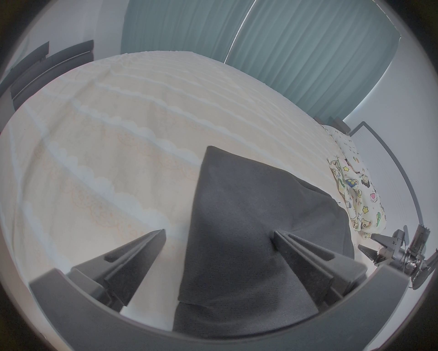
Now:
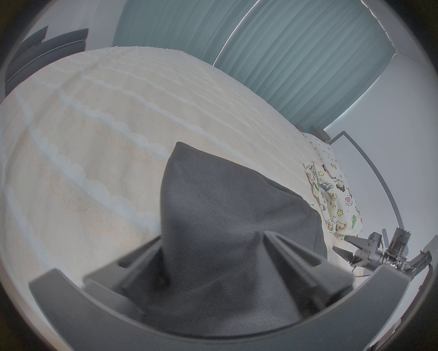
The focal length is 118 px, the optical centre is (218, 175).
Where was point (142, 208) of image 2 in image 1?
[177, 219]
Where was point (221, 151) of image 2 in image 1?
[250, 152]
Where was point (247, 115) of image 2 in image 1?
[267, 112]
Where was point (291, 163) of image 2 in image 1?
[316, 160]
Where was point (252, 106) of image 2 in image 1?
[271, 101]
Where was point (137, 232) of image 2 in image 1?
[174, 245]
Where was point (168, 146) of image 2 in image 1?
[197, 151]
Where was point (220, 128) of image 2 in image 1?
[245, 127]
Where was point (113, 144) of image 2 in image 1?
[139, 152]
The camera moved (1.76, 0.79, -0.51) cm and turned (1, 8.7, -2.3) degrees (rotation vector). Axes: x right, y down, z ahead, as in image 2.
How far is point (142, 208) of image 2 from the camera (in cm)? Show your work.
Same point in image 1: (177, 219)
Lens distortion: too large to triangulate
Estimated depth ≈ 9.0 cm
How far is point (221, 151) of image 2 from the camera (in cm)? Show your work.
Same point in image 1: (250, 152)
Lens distortion: small
With the camera's turn undone = (250, 152) rotated by (-1, -8.7, 2.3) degrees = (232, 156)
Parallax in x = 232 - 221 = 11 px
Pixels from centre = 232 - 218 = 14 px
Depth = (focal length · move right - pixels from centre · move ahead) / parallax = (118 · 1.76 - 14 · (-0.51)) / 11 = (207.68 - (-7.14)) / 11 = 214.82 / 11 = 19.5 cm
